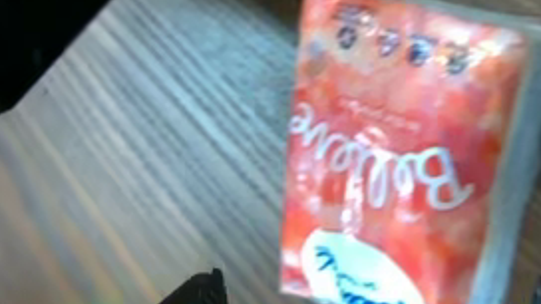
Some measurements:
### Which has more distance from the camera: pixel x=426, y=118 or pixel x=138, y=287?
pixel x=138, y=287

### Would you say pixel x=357, y=197 is behind pixel x=235, y=185, depth-wise, from the camera's view? Return a boolean.
false

### How far is pixel x=249, y=271 from where the picture was taken in centimeters? Write numbers in words.
twenty-two centimetres

